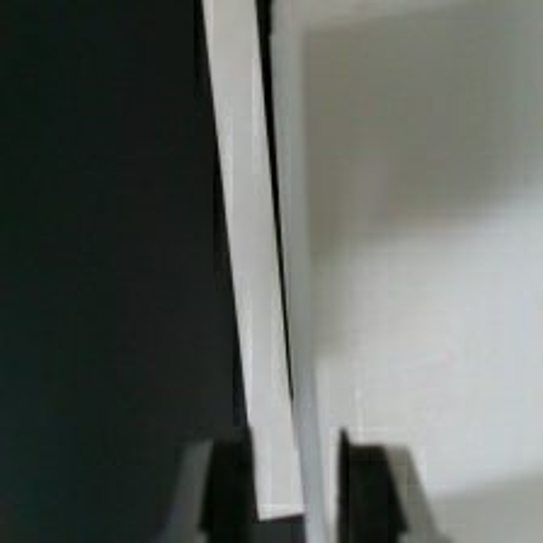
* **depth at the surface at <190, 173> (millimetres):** 189
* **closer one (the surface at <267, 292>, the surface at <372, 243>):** surface at <372, 243>
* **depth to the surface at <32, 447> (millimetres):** 210
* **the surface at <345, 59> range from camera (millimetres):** 138
